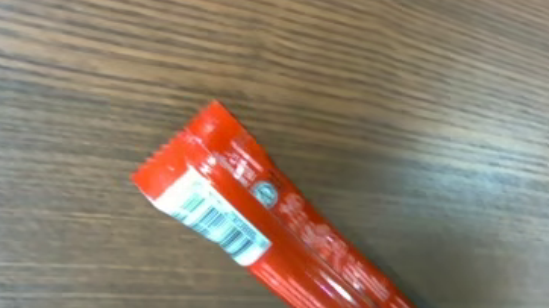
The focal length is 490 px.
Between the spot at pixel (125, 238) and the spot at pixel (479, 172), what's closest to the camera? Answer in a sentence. Depth-wise, of the spot at pixel (125, 238) and the spot at pixel (479, 172), the nearer is the spot at pixel (125, 238).
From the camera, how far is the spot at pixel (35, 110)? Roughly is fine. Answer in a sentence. Relative to the camera, the spot at pixel (35, 110) sits at a depth of 0.14 m.
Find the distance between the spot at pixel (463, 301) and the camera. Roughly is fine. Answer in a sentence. The camera sees the spot at pixel (463, 301) at a depth of 0.19 m.
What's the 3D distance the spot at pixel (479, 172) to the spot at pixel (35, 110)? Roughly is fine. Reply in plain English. Straight-line distance, the spot at pixel (479, 172) to the spot at pixel (35, 110): 0.15 m.
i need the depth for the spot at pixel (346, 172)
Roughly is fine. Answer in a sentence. The camera sees the spot at pixel (346, 172) at a depth of 0.17 m.
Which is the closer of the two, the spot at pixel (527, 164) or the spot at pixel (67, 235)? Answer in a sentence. Of the spot at pixel (527, 164) and the spot at pixel (67, 235), the one in front from the camera's view is the spot at pixel (67, 235).
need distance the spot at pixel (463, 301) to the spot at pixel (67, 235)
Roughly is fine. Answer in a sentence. The straight-line distance between the spot at pixel (463, 301) and the spot at pixel (67, 235) is 0.15 m.
